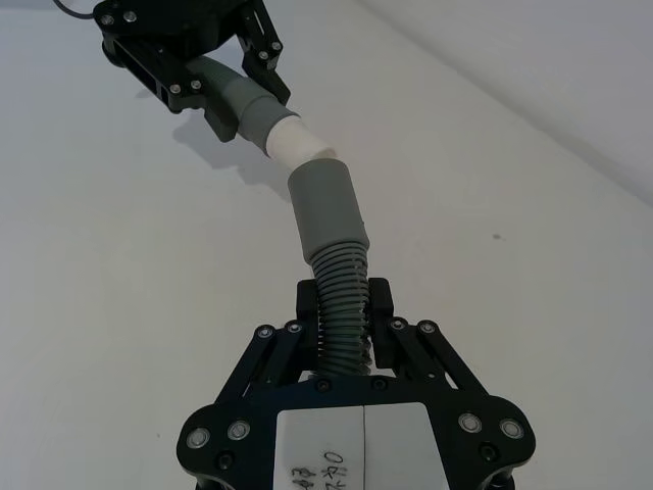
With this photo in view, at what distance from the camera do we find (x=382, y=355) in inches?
5.84

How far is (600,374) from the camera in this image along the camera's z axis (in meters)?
0.23

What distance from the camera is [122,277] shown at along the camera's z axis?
245 millimetres

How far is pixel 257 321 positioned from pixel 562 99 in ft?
1.17

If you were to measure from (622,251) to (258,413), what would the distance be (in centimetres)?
29.8

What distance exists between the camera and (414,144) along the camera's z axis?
13.43 inches

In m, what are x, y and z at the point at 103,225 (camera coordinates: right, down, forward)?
(-0.150, -0.013, 0.267)

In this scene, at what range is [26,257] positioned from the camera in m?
0.25

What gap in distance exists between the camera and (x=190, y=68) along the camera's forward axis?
202mm

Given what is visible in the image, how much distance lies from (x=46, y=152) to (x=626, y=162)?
1.582 ft

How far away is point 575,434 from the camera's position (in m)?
0.21

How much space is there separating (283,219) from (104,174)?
139 mm

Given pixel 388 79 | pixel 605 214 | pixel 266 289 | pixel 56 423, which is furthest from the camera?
pixel 388 79

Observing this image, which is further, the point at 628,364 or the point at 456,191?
the point at 456,191

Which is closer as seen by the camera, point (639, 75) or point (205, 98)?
point (205, 98)

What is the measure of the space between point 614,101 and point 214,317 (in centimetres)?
37.6

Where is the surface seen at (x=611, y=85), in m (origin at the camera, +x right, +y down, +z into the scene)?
(0.246, -0.139, 0.345)

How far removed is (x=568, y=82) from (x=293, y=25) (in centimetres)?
29.1

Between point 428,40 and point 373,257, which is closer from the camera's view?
point 373,257

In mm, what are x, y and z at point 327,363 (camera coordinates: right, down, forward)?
(-1, 44, 148)

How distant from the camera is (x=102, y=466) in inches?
7.28

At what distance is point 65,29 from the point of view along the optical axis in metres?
0.41

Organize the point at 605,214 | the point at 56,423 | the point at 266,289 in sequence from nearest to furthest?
the point at 56,423
the point at 266,289
the point at 605,214
